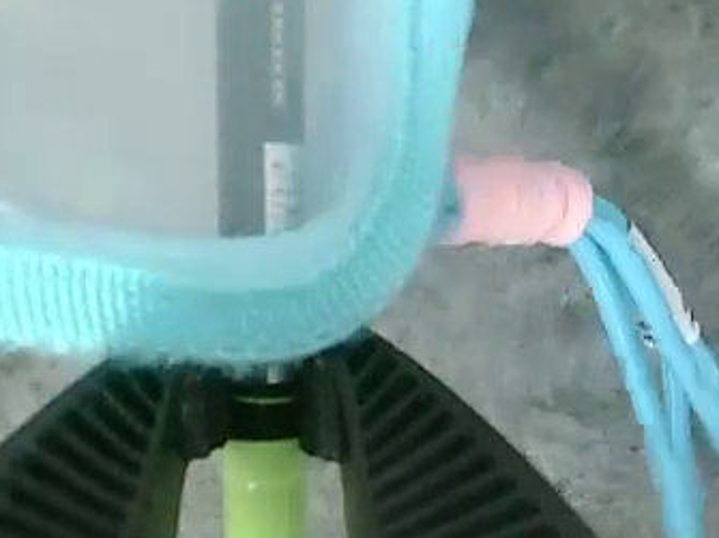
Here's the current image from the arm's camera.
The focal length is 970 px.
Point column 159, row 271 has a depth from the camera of 11.4 cm.
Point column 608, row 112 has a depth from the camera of 20.1 cm.
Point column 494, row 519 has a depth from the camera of 9.6 cm.
